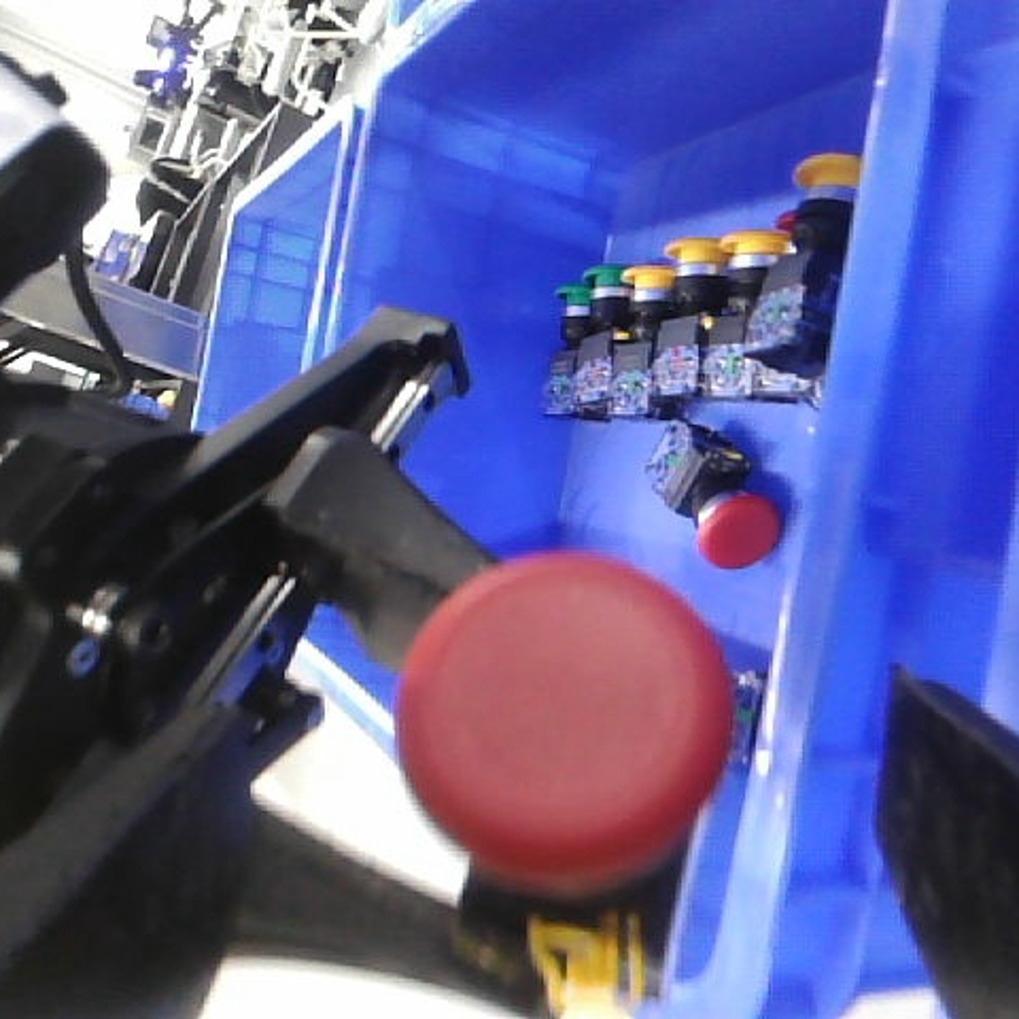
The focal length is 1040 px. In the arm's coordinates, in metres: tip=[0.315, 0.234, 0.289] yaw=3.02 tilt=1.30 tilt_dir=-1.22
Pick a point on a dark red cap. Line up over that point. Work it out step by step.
Dark red cap: pixel (565, 710)
Where the gripper would land: (564, 770)
Error right in the image ≈ 0.014 m
Error up in the image ≈ -0.001 m
Image right, in the arm's axes = (cos(yaw), sin(yaw)) = (cos(3.02), sin(3.02)) = (-0.993, 0.121)
Image up, in the arm's axes = (-sin(yaw), cos(yaw)) = (-0.121, -0.993)
Move = error right * image right + error up * image up = 0.014 * (-0.993, 0.121) + (-0.001) * (-0.121, -0.993) = (-0.014, 0.003) m
Goal = tip + move = (0.315, 0.234) + (-0.014, 0.003) = (0.301, 0.237) m
Distance to move = sqrt((-0.014)^2 + 0.003^2) = 0.014 m
Lined up to begin with (within 0.02 m)? 0.014 < 0.02, so yes
